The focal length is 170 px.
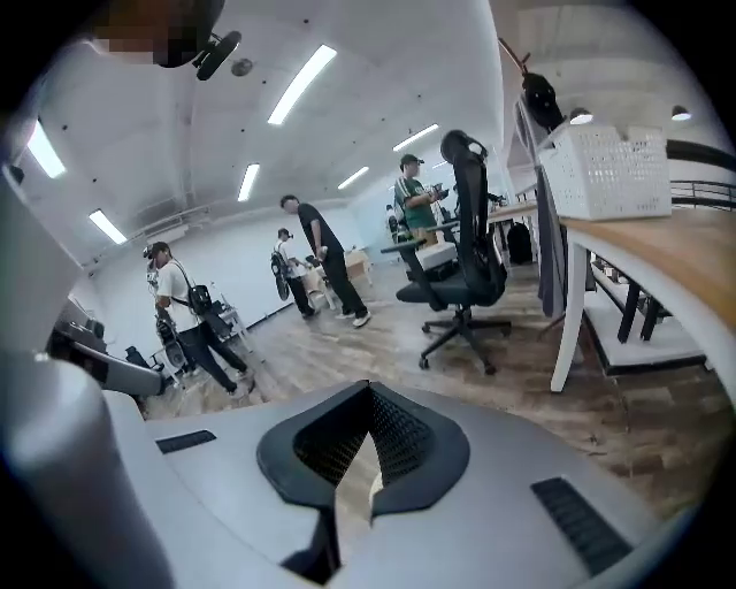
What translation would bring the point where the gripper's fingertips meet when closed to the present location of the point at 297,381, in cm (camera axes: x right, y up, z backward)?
(-63.3, -69.3, -126.9)

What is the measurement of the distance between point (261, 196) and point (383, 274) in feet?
12.88

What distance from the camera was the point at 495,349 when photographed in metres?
0.92

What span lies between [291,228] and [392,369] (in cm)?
506.7

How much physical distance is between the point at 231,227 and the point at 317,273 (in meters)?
3.16

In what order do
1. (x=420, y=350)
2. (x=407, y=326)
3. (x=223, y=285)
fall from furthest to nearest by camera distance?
(x=223, y=285) > (x=407, y=326) > (x=420, y=350)

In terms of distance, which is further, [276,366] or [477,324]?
[276,366]

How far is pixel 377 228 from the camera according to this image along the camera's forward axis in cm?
586.5

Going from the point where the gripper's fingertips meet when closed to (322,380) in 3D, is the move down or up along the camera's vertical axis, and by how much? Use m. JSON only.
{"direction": "down", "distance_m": 0.618}

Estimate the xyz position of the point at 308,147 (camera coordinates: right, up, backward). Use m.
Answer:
(-1.477, 3.606, -3.300)

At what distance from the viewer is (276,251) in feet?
8.88

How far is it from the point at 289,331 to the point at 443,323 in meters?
2.43

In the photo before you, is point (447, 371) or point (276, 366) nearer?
point (447, 371)

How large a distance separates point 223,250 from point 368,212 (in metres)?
4.63

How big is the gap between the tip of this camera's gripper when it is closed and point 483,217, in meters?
1.04

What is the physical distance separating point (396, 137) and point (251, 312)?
6.43 meters

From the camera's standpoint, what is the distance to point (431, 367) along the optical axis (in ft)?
3.35

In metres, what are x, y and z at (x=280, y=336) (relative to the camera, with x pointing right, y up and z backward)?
(-1.486, -0.657, -2.644)

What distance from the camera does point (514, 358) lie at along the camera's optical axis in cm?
79.2

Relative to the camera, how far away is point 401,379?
1.03 metres

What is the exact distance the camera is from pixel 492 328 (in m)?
1.09

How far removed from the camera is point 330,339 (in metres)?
1.92

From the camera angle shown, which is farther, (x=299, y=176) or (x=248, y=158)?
(x=299, y=176)

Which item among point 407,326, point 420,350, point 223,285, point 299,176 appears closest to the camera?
point 420,350

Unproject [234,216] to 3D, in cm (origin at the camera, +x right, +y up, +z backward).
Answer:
(-332.1, 195.8, -337.9)

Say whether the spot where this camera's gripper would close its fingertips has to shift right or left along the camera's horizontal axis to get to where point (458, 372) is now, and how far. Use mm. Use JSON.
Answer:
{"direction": "right", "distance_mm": 522}

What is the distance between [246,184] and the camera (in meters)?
2.48
